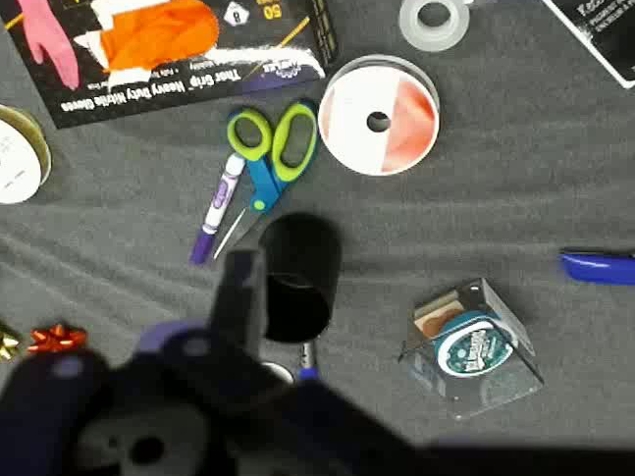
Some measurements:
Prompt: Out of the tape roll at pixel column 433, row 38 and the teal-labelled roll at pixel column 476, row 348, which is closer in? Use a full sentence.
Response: Of the tape roll at pixel column 433, row 38 and the teal-labelled roll at pixel column 476, row 348, nearest the camera position is the tape roll.

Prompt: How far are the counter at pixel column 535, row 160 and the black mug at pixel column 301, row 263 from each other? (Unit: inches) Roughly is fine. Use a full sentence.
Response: The straight-line distance between the counter and the black mug is 9 inches.

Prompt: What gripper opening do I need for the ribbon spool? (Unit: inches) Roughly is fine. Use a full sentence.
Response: The ribbon spool is approximately 4 inches in width.

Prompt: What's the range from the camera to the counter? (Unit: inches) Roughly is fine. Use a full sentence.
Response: The scene depth at the counter is 25 inches.

